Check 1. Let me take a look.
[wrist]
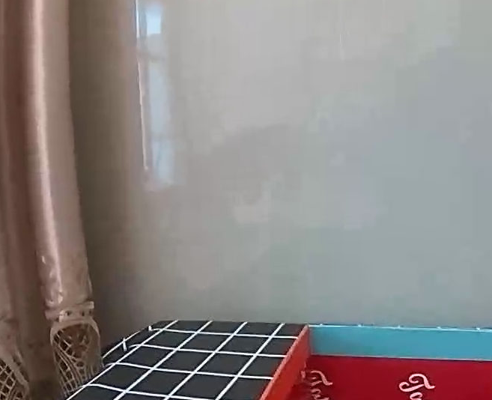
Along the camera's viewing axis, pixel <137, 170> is 0.65 meters out.
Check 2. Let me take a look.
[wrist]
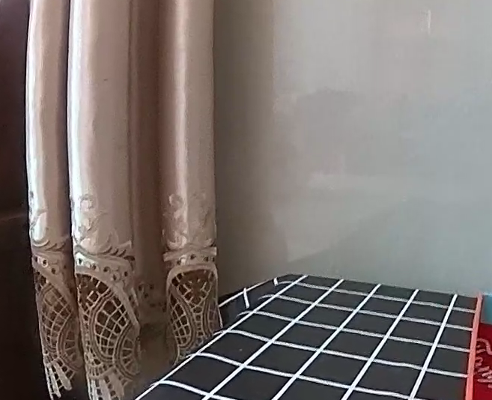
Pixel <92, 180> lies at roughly 0.55 meters from the camera.
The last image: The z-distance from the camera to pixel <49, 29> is 0.55 meters.
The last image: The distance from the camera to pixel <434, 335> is 0.42 meters.
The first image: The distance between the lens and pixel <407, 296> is 0.56 meters.
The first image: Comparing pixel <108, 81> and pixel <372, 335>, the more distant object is pixel <108, 81>.
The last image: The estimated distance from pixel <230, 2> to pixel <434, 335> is 0.45 meters.
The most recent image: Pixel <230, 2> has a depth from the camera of 0.65 meters.
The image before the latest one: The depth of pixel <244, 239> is 0.61 meters.
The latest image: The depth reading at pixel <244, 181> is 0.66 meters.
